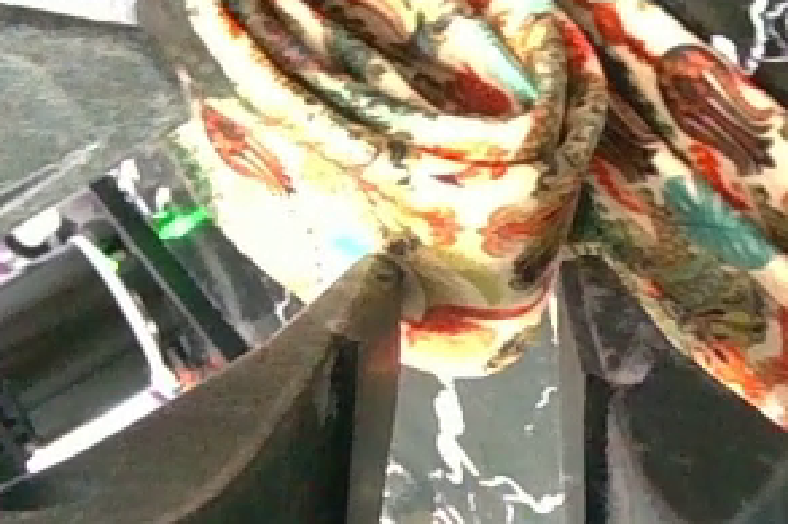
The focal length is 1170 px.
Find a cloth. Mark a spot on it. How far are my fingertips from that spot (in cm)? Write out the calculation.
Where the fingertips would meet: pixel (470, 281), depth: about 14.9 cm
Cloth: pixel (469, 116), depth: about 13.6 cm
Ahead = object depth - fingertip depth = 13.6 - 14.9 = -1.3 cm
Right of the fingertips: about 0.1 cm
Down from the fingertips: about -2.1 cm
Straight-line distance = sqrt(ahead^2 + right^2 + down^2) = sqrt((-1.3)^2 + 0.1^2 + (-2.1)^2) = 2.5 cm
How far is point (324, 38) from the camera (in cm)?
13.6
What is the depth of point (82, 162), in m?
0.135
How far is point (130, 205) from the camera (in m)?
0.424
